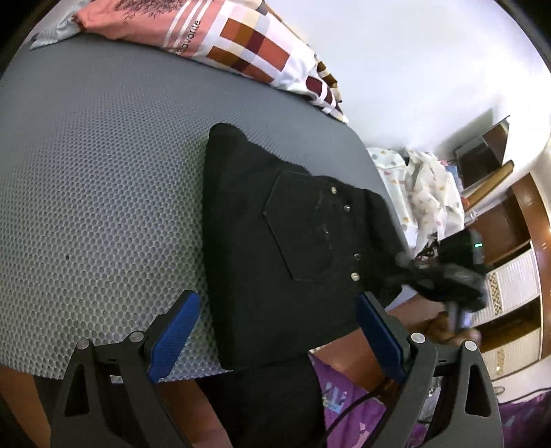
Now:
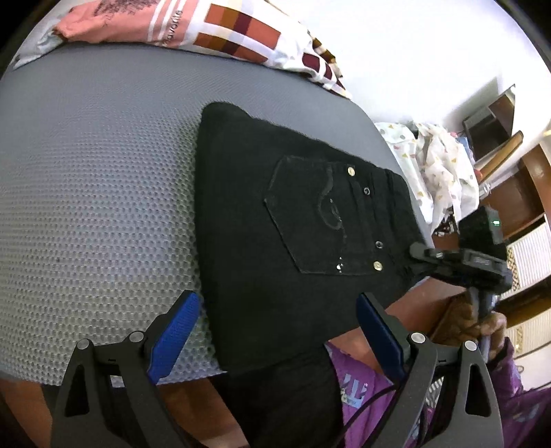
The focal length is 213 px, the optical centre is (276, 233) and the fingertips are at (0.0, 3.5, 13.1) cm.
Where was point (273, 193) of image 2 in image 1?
[272, 206]
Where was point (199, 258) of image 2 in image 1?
[199, 262]
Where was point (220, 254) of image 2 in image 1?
[221, 259]
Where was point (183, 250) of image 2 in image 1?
[185, 253]
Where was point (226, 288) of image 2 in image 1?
[224, 291]
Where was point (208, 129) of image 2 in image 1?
[215, 147]
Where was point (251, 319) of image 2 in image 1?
[247, 323]
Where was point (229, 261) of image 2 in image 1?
[228, 267]
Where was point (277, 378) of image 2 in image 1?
[265, 382]
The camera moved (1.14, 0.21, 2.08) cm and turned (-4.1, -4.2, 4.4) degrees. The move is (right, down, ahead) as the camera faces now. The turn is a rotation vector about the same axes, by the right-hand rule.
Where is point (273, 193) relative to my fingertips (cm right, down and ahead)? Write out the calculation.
In image 1: (272, 206)
Lens distortion: too large to triangulate
Estimated depth ≈ 19.0 cm
Right of the camera = (x - centre x) * depth / focal length = (273 - 276) * 19.0 / 213 = -0.3 cm
Down from the camera = (y - centre y) * depth / focal length = (193 - 233) * 19.0 / 213 = -3.6 cm
Offset = (right, down, depth) - fingertips = (-0.3, -3.6, 19.0) - (0.0, 3.5, 13.1) = (-0.3, -7.1, 5.9) cm
Between the fingers? no
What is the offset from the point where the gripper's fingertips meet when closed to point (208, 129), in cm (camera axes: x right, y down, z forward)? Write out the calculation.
In image 1: (215, 147)
Lens distortion: too large to triangulate
Estimated depth ≈ 18.2 cm
Right of the camera ≈ -6.6 cm
Down from the camera ≈ -10.0 cm
Offset = (right, down, depth) - fingertips = (-6.6, -10.0, 18.2) - (0.0, 3.5, 13.1) = (-6.6, -13.5, 5.1) cm
Between the fingers? no
